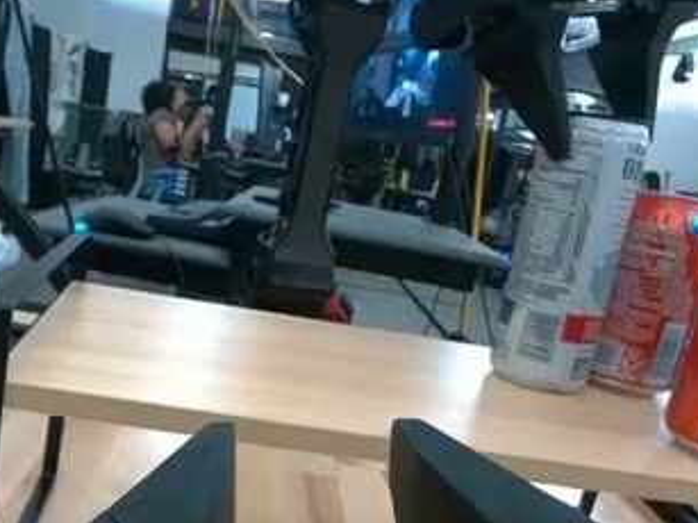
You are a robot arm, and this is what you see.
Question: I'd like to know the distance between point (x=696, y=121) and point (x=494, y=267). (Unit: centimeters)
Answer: 380.6 cm.

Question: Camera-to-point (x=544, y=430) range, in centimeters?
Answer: 37.2 cm.

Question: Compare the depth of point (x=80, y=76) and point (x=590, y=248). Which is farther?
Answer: Point (x=80, y=76).

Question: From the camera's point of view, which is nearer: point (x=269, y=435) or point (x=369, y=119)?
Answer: Point (x=269, y=435).

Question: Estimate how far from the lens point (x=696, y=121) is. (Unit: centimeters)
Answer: 447.1 cm.

